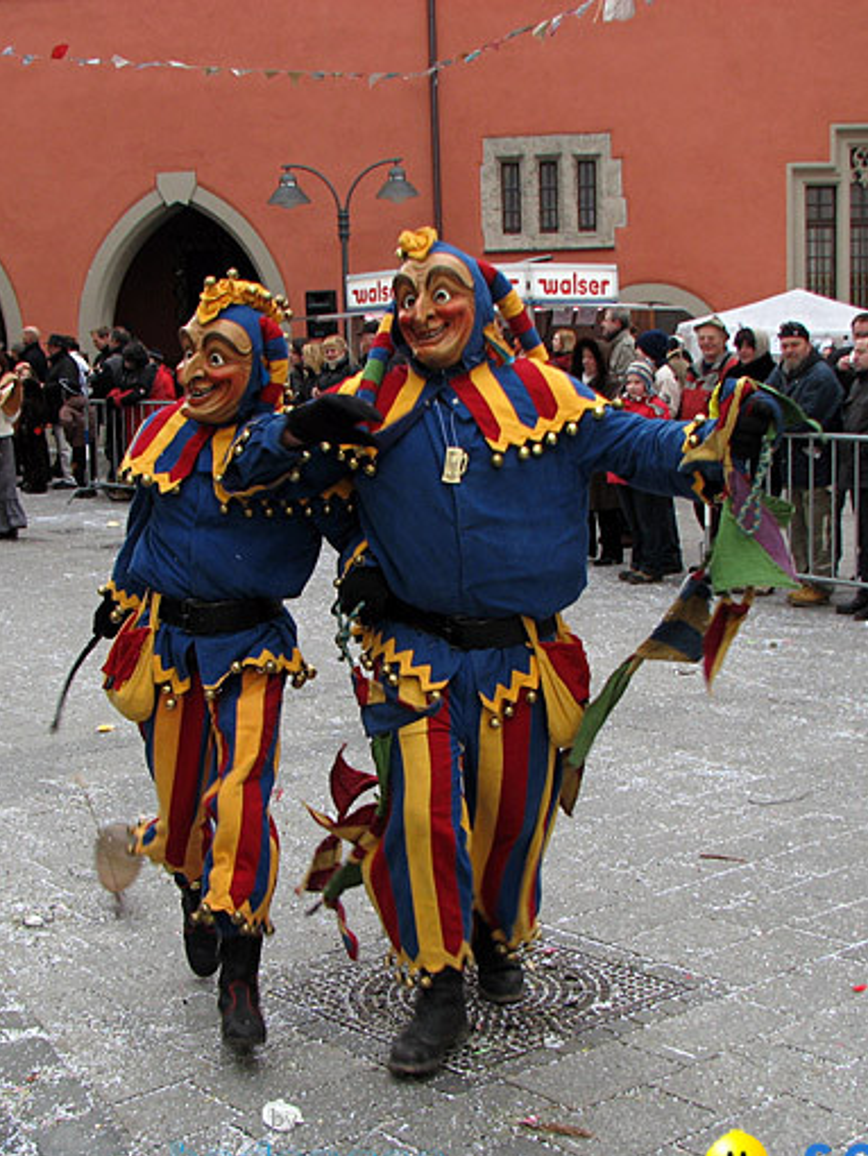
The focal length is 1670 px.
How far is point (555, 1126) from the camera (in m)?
3.766
